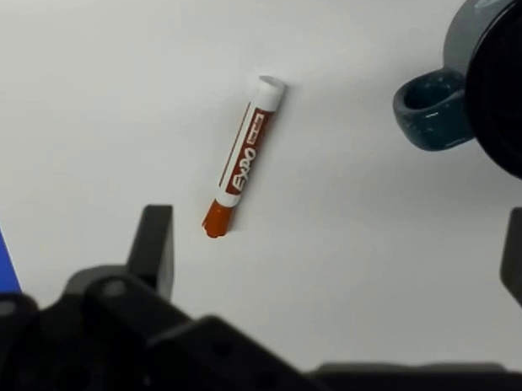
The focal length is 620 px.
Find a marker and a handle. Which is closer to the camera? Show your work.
Marker: at (269, 92), depth ~ 39.4 cm
Handle: at (430, 125), depth ~ 32.4 cm
Compare the depths: 32.4 < 39.4
Closer: handle
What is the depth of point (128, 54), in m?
0.416
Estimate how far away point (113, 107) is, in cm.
43.2
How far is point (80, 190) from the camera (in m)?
0.461
